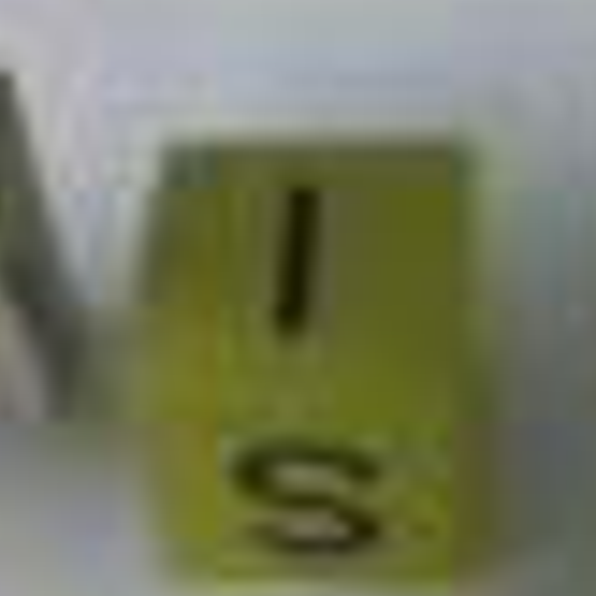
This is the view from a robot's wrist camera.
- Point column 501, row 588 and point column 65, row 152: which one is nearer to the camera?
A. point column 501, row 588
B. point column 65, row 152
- A.
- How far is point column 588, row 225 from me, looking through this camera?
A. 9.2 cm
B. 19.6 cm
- B.
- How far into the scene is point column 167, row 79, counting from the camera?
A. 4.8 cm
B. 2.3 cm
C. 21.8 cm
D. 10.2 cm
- C.
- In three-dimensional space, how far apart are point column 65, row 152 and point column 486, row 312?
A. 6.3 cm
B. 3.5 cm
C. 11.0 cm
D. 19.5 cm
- A.
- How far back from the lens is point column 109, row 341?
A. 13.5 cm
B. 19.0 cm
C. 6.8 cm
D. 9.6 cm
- B.
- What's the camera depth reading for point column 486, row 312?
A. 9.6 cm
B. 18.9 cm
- B.
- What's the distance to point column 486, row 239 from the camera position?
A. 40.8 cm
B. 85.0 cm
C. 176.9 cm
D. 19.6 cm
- D.
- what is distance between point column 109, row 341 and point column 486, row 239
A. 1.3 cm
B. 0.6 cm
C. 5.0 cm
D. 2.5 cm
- C.
